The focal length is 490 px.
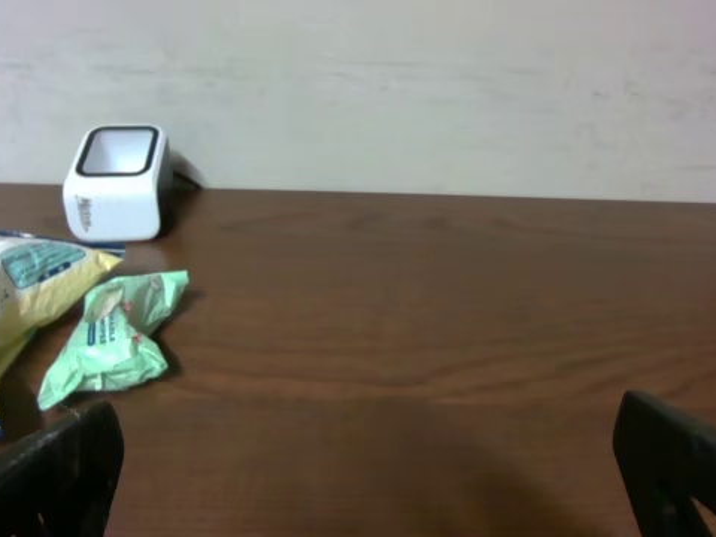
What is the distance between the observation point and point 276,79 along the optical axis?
543 mm

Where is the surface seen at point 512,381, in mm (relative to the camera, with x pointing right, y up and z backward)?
(107, -78, -334)

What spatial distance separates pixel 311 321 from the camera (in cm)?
38.7

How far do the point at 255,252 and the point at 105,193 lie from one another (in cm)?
15.2

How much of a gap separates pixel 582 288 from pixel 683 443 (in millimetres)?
393

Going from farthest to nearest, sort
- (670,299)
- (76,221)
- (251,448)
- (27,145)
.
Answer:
1. (27,145)
2. (76,221)
3. (670,299)
4. (251,448)

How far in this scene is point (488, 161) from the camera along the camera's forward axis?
59.2 cm

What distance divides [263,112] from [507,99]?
0.283 metres

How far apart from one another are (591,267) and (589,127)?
200mm

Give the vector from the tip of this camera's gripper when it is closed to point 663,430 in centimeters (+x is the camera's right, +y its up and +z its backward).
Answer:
(5.1, 0.7, 1.5)

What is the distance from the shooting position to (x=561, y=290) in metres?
0.434

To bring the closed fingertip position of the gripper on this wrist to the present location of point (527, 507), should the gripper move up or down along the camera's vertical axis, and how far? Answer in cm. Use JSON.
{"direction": "down", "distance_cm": 9.2}

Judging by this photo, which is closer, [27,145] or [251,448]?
[251,448]

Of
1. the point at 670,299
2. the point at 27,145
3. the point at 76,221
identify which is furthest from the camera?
the point at 27,145

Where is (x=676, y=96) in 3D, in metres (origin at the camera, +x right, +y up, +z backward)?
(0.367, 0.198, -0.550)

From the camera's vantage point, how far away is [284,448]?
284 millimetres

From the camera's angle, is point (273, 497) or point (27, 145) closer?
point (273, 497)

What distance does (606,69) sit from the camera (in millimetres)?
536

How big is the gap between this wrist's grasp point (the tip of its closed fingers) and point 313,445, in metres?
0.205

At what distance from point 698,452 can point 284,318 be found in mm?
337

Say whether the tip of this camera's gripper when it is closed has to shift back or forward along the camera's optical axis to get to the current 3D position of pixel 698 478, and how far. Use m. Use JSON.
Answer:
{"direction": "back", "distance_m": 0.023}

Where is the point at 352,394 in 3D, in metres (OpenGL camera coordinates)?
(-0.003, -0.084, -0.322)

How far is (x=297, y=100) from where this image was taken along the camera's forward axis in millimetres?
555

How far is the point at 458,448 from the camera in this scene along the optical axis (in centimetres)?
28.6

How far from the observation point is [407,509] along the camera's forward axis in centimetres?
25.3

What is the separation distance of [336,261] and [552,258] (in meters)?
0.215
